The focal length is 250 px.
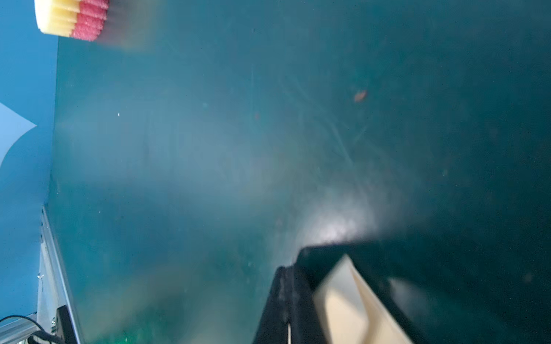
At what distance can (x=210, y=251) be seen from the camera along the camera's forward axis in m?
0.14

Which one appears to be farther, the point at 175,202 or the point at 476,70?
the point at 175,202

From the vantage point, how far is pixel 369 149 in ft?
0.25

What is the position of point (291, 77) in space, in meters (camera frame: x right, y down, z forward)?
(0.007, -0.034, 0.091)

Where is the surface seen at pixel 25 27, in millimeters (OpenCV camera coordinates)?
(-351, -190, 341)

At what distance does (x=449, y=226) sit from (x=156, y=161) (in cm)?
16.7

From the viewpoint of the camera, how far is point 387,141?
0.07 metres

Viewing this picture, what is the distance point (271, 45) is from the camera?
0.10 metres

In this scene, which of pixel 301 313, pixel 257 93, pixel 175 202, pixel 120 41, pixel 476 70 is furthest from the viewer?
pixel 120 41

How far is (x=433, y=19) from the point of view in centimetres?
6.0

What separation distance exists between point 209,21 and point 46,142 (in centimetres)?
47.3

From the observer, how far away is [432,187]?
6.6cm

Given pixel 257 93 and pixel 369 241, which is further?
pixel 257 93

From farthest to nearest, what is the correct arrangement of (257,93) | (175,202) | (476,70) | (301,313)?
(175,202)
(257,93)
(301,313)
(476,70)

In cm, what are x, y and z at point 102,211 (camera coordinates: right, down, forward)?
(-17.4, 3.6, 26.3)

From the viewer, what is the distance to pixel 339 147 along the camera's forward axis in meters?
0.08

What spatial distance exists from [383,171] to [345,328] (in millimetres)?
50

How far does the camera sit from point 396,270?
0.08 metres

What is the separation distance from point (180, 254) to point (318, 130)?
12.1 centimetres

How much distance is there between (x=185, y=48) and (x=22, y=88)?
1.345ft

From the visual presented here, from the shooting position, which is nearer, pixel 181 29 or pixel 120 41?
pixel 181 29

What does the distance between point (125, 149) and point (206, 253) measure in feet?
0.41

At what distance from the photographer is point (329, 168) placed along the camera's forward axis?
8.7 centimetres
